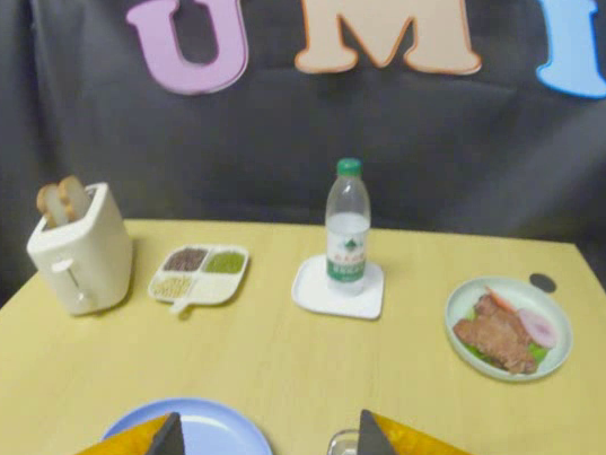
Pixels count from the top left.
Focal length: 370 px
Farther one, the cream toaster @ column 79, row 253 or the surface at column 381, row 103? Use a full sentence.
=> Of the pair the cream toaster @ column 79, row 253 and the surface at column 381, row 103, the one farther out is the surface at column 381, row 103.
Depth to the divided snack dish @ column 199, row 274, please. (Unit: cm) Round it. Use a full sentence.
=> From the viewpoint of this photo, the divided snack dish @ column 199, row 274 is 59 cm away.
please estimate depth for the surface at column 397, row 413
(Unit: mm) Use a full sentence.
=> From the viewpoint of this photo, the surface at column 397, row 413 is 364 mm away.
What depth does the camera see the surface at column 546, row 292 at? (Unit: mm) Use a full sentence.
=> From the lens, the surface at column 546, row 292 is about 532 mm away.
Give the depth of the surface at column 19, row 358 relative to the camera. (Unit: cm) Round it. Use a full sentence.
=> Measured from the camera, the surface at column 19, row 358 is 43 cm away.
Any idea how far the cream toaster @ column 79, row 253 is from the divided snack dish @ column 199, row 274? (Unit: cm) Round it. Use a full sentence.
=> From the cream toaster @ column 79, row 253 to the divided snack dish @ column 199, row 274 it is 20 cm.
